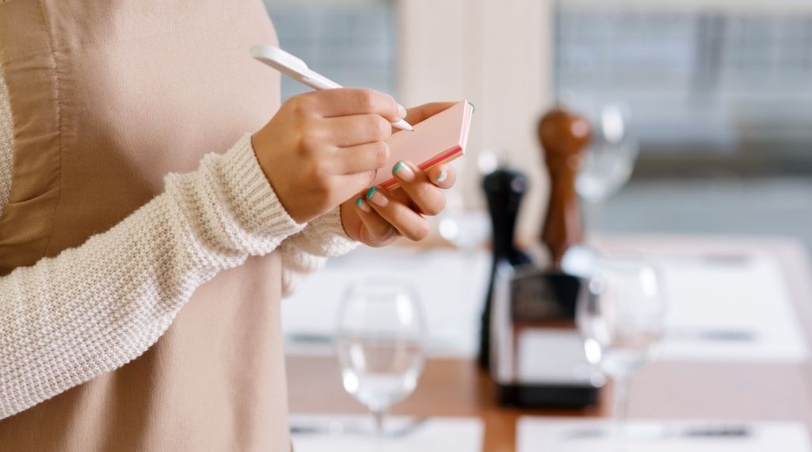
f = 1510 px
(1) So how far is the wooden pepper grinder seen at (562, 179) from the white pen seen at (303, 71)? A rough figure will do.
Solution: It comes to 83 cm.
(2) So how far is the ribbed knit cuff seen at (254, 193) from the spot at (17, 199)? A rough figure will do.
Solution: It comes to 18 cm.
(3) So how far is the spot at (246, 157) from the spot at (7, 358)? A rough figure will do.
Solution: It comes to 23 cm.
(4) What depth would a depth sensor at the camera report for the spot at (246, 157)? A rough figure will do.
Solution: It's about 106 cm away.
(5) Could you check if the white pen is closer to the camera than 200 cm?
Solution: yes
